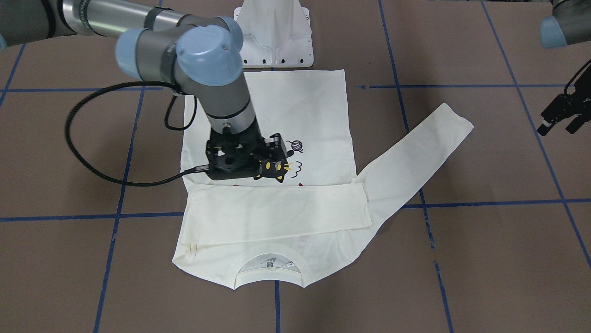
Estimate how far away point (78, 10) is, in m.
0.615
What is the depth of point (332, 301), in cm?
74.9
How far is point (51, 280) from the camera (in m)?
0.744
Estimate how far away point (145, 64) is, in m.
0.439
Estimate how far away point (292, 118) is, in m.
0.954
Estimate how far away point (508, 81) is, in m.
1.064
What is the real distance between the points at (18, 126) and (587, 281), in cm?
156.4
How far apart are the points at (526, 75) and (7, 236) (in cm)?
158.2
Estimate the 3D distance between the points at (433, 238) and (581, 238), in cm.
40.4
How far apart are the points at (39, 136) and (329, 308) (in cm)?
90.7
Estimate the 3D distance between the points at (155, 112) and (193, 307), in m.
0.557
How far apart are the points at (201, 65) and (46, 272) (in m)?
0.702
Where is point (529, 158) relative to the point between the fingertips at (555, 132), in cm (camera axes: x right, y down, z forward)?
5.7, 5.8, 16.5
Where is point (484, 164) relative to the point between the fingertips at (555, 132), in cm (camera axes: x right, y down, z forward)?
-8.2, 7.7, 15.4
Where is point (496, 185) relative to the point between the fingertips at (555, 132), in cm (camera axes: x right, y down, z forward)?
-6.4, 13.4, 12.5
